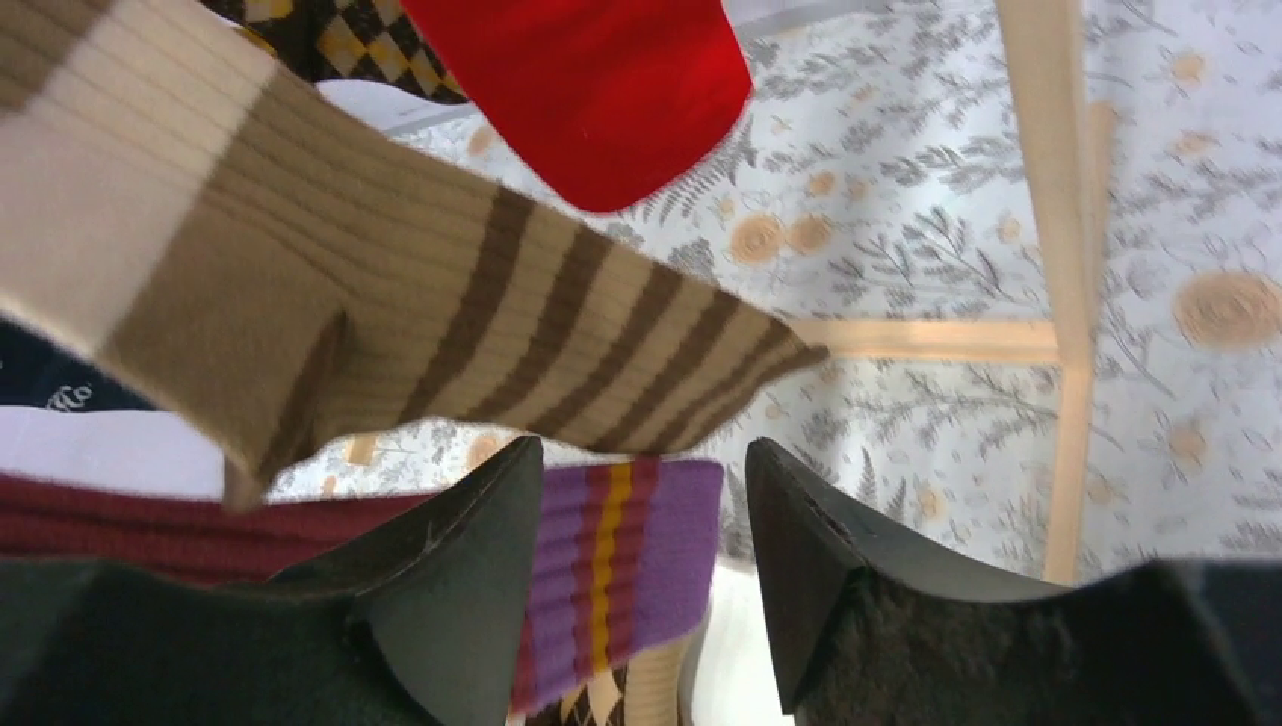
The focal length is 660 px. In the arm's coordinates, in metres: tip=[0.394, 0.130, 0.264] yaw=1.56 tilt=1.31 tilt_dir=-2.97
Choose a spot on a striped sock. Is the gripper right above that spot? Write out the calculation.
Striped sock: pixel (620, 545)
Spot straight below the gripper: (924, 552)
Gap right in the image ~ -0.063 m
Gap up in the image ~ -0.009 m
Image right, in the arm's axes = (cos(yaw), sin(yaw)) = (cos(1.56), sin(1.56)) = (0.011, 1.000)
Image up, in the arm's axes = (-sin(yaw), cos(yaw)) = (-1.000, 0.011)
Move = gap right * image right + gap up * image up = -0.063 * (0.011, 1.000) + (-0.009) * (-1.000, 0.011) = (0.008, -0.063) m
Target = tip + move = (0.394, 0.130) + (0.008, -0.063) = (0.402, 0.067) m
Length of the move = sqrt(0.008**2 + (-0.063)**2) = 0.064 m
Lined up (within 0.02 m)? 0.064 >= 0.02, so no
